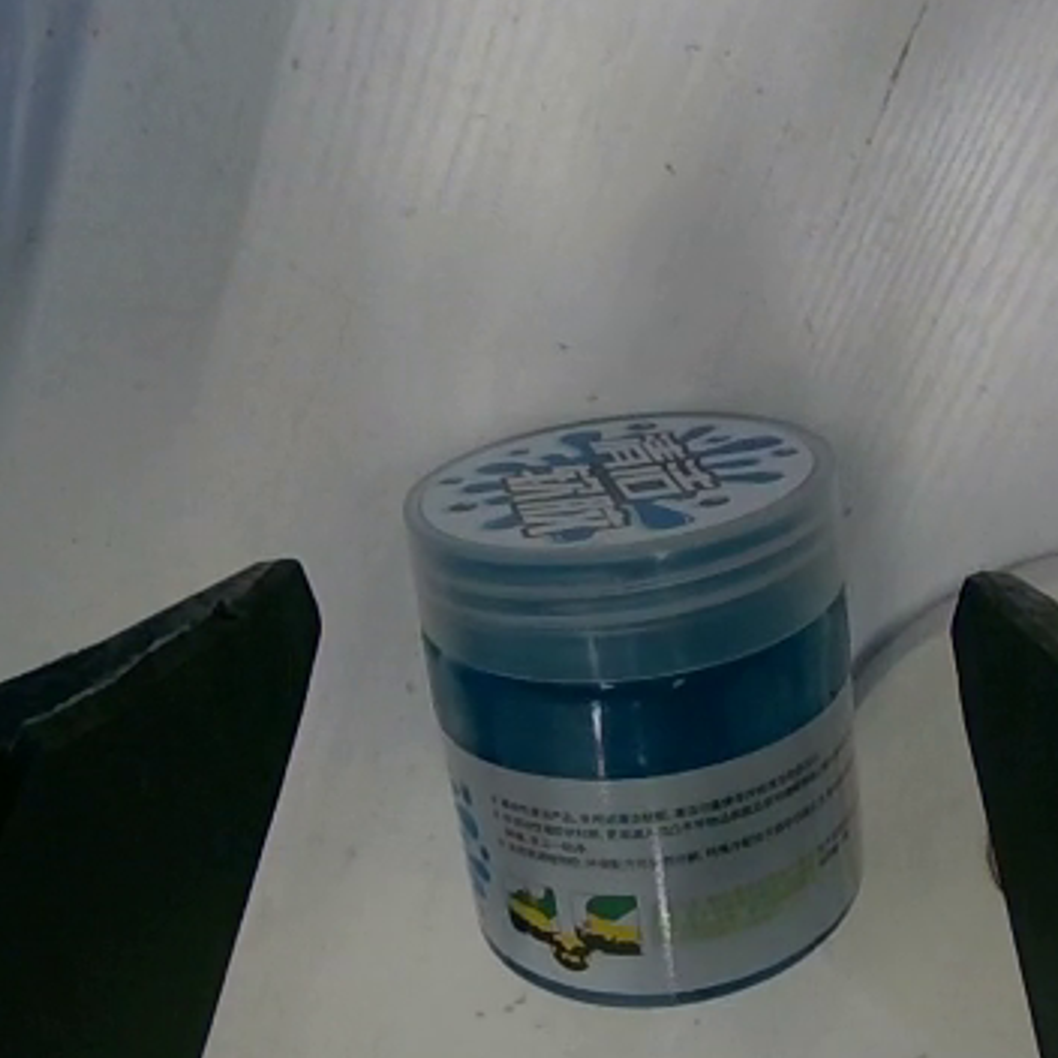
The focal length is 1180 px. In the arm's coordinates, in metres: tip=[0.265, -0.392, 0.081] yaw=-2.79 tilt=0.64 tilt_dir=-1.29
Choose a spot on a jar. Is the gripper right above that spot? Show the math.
Jar: pixel (638, 692)
Where the gripper would land: (629, 595)
Error right in the picture ≈ 0.001 m
Error up in the picture ≈ -0.012 m
Picture right, in the arm's axes = (cos(yaw), sin(yaw)) = (cos(-2.79), sin(-2.79)) = (-0.939, -0.344)
Picture up, in the arm's axes = (-sin(yaw), cos(yaw)) = (0.344, -0.939)
Move = error right · picture right + error up · picture up = 0.001 · (-0.939, -0.344) + (-0.012) · (0.344, -0.939) = (-0.005, 0.011) m
New position = tip + move = (0.265, -0.392) + (-0.005, 0.011) = (0.260, -0.381) m
Distance to move = √((-0.005)² + 0.011²) = 0.012 m
Lined up (within 0.02 m)? 0.012 < 0.02, so yes
